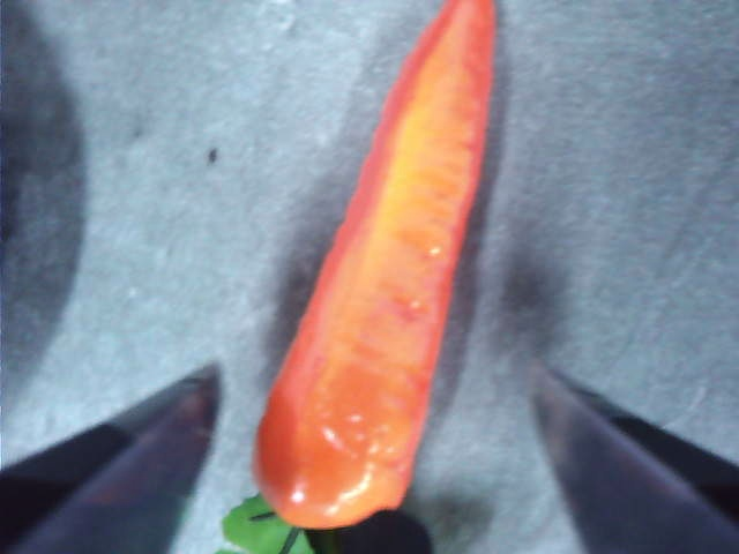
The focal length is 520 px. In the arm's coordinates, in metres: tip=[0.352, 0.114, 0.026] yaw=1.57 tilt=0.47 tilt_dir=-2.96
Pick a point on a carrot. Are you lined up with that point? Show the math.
Carrot: pixel (348, 406)
Spot straight below the gripper: (378, 375)
Gap right in the image ≈ -0.005 m
Gap up in the image ≈ -0.005 m
Image right, in the arm's axes = (cos(yaw), sin(yaw)) = (cos(1.57), sin(1.57)) = (0.001, 1.000)
Image up, in the arm's axes = (-sin(yaw), cos(yaw)) = (-1.000, 0.001)
Move = gap right × image right + gap up × image up = -0.005 × (0.001, 1.000) + (-0.005) × (-1.000, 0.001) = (0.005, -0.005) m
New position = tip + move = (0.352, 0.114) + (0.005, -0.005) = (0.357, 0.109) m
Length of the move = √(0.005² + (-0.005)²) = 0.007 m
Lined up (within 0.02 m)? 0.007 < 0.02, so yes
